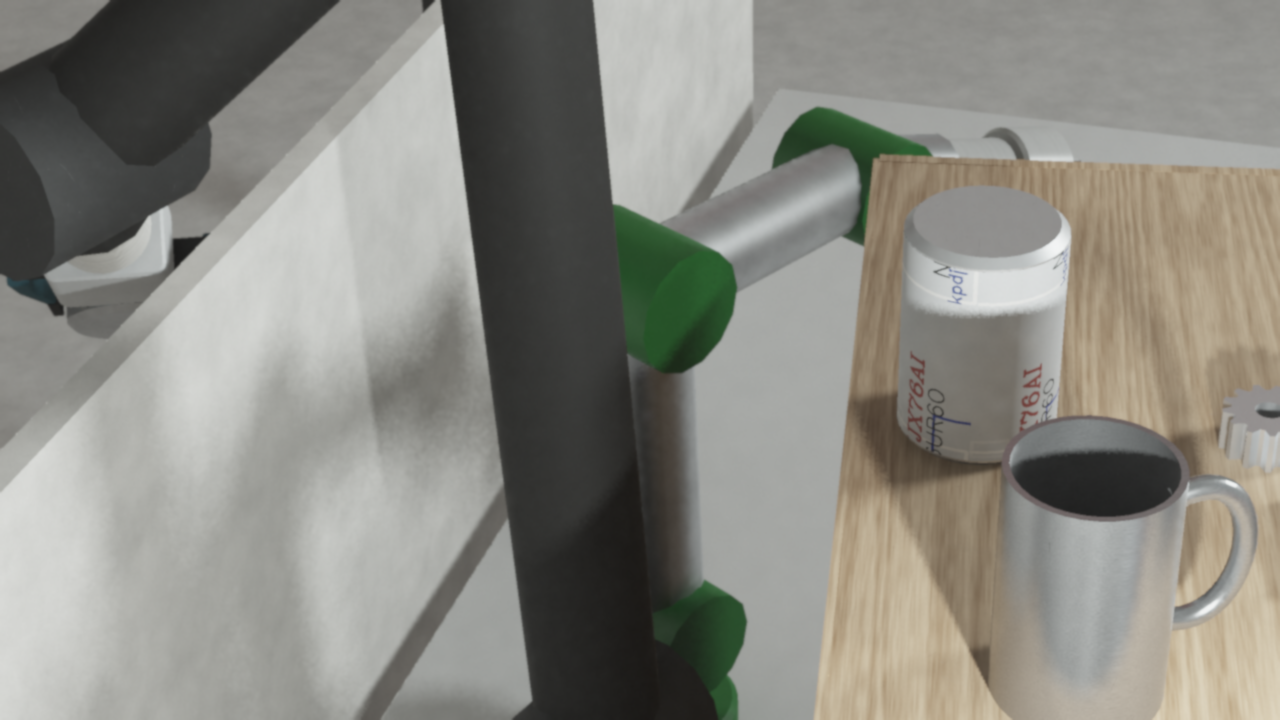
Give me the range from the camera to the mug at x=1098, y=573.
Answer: The distance from the camera to the mug at x=1098, y=573 is 88.0 cm.
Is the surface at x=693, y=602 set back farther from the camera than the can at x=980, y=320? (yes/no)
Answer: yes
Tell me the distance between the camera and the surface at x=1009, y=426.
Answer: The camera's distance to the surface at x=1009, y=426 comes out to 107.0 cm.
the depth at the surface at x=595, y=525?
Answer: The camera's distance to the surface at x=595, y=525 comes out to 130.4 cm.
